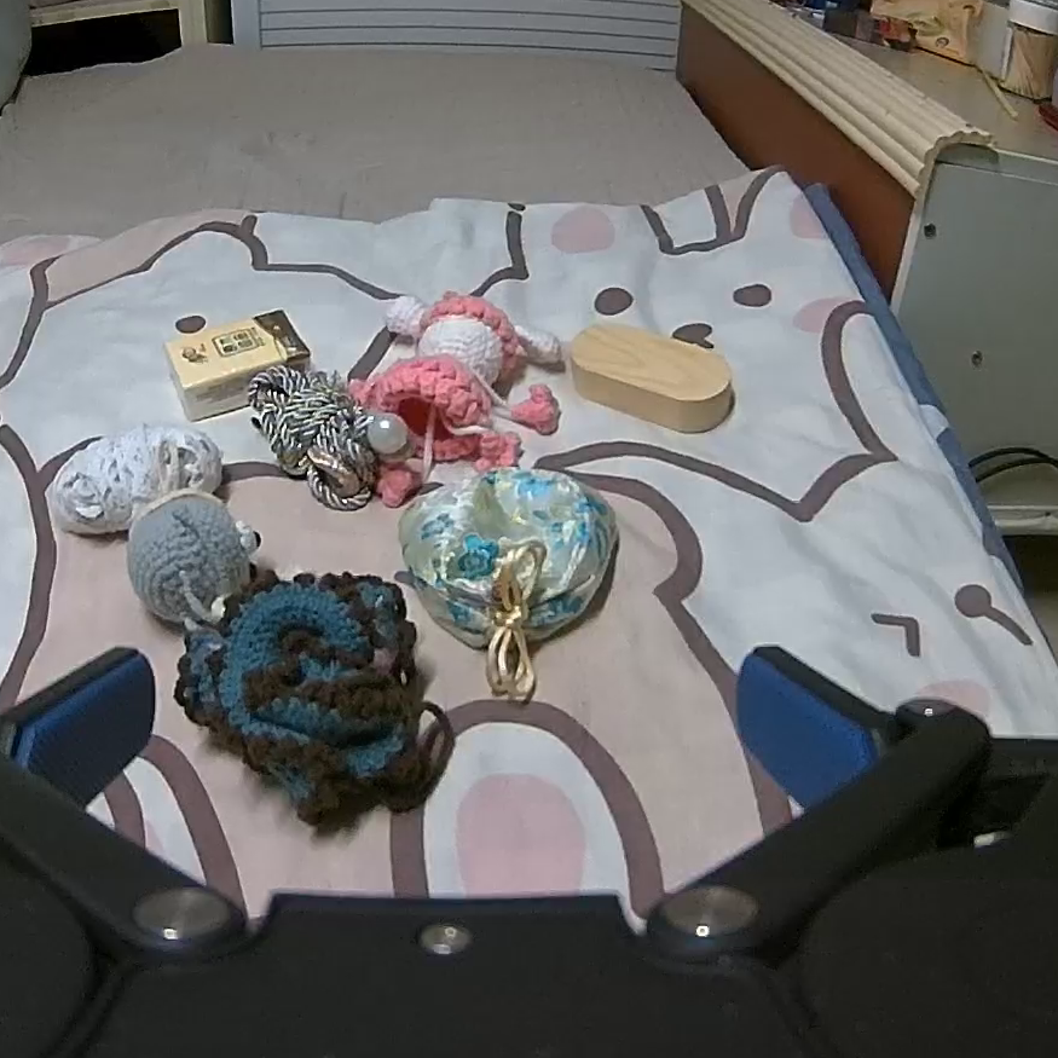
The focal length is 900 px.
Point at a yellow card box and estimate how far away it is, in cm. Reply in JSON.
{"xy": [236, 362], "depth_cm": 47.1}
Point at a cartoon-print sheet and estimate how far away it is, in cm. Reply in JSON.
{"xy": [677, 319], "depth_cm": 51.6}
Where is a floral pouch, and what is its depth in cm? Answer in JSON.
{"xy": [510, 549], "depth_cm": 35.8}
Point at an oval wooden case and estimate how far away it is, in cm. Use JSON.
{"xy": [653, 376], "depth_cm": 45.7}
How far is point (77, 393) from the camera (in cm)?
48.4
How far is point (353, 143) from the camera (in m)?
0.83
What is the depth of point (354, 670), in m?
0.27
